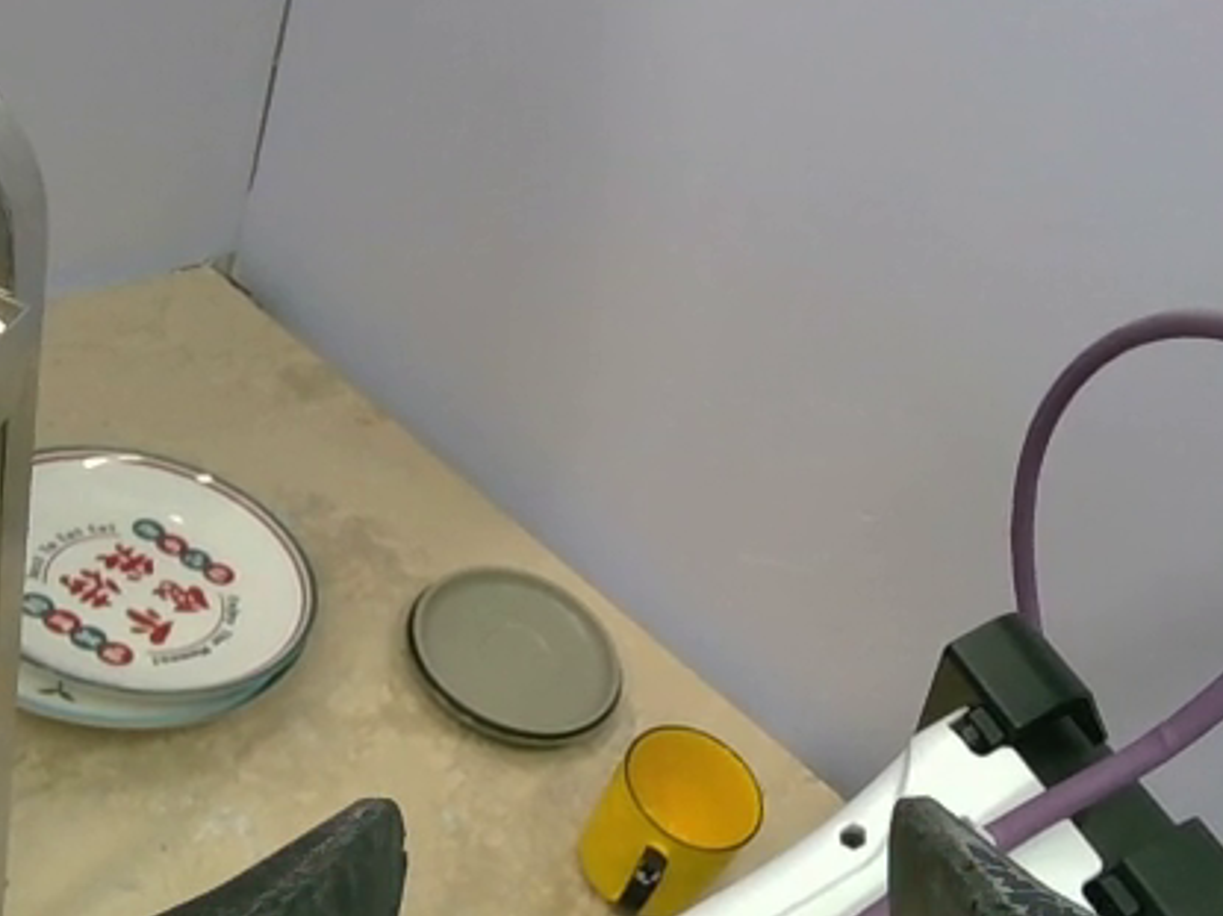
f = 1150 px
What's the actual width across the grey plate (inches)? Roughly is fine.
approx. 6 inches
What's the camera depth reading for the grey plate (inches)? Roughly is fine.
approx. 31 inches
